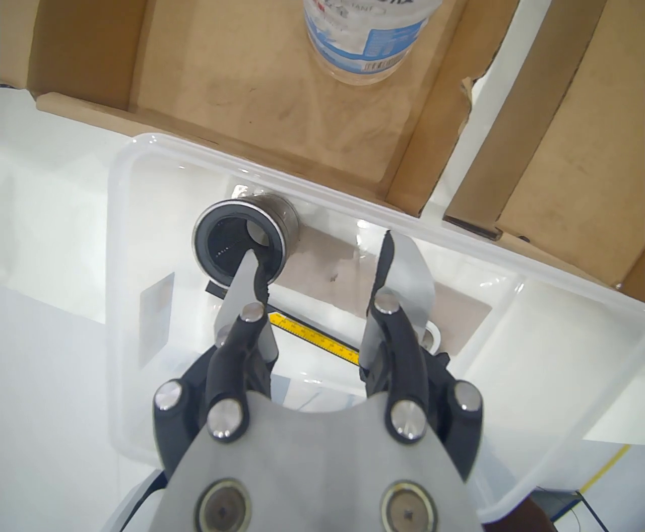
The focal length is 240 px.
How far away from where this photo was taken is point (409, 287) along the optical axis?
95 mm

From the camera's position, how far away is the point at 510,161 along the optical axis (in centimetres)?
13.3

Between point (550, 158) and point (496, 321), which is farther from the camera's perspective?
point (496, 321)

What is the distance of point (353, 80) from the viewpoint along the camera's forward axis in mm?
145

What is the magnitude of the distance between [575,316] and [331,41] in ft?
1.036

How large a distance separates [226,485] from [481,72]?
0.173m

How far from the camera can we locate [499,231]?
128mm

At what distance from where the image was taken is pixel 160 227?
0.411ft

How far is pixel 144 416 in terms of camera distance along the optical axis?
16.0 cm

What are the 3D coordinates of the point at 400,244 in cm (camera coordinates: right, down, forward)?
(3.5, -0.5, 10.5)

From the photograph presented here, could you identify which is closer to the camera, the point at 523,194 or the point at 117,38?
the point at 117,38

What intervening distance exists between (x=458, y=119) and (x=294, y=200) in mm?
117

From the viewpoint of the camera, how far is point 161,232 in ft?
0.415

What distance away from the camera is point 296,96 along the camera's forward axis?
0.163m

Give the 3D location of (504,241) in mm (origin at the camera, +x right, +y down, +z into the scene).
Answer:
(99, -8, 128)

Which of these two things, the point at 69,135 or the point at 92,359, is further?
the point at 92,359

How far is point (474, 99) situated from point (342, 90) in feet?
0.307

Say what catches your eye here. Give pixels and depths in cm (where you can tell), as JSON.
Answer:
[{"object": "metal ring", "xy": [285, 219]}, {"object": "ruler", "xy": [314, 335], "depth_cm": 22.0}, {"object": "clear bin", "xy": [117, 211]}]
